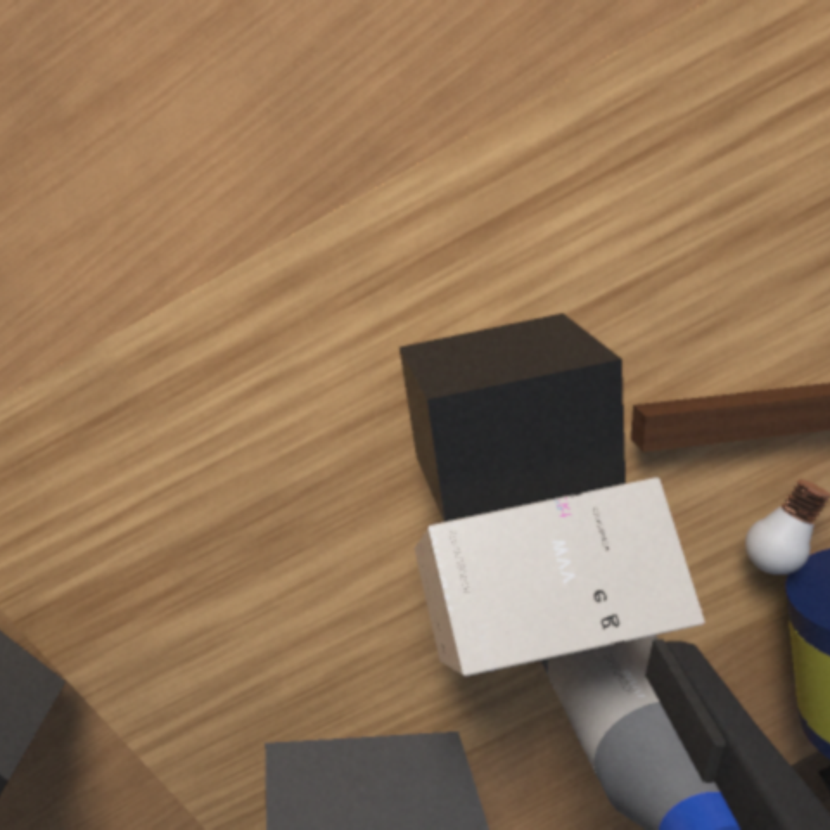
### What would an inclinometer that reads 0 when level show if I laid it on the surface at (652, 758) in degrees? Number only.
62

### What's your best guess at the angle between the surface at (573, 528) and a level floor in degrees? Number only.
39

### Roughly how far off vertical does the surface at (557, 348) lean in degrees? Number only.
0

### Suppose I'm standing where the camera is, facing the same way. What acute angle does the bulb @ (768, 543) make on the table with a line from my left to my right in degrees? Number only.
67

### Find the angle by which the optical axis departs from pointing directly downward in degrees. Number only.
26

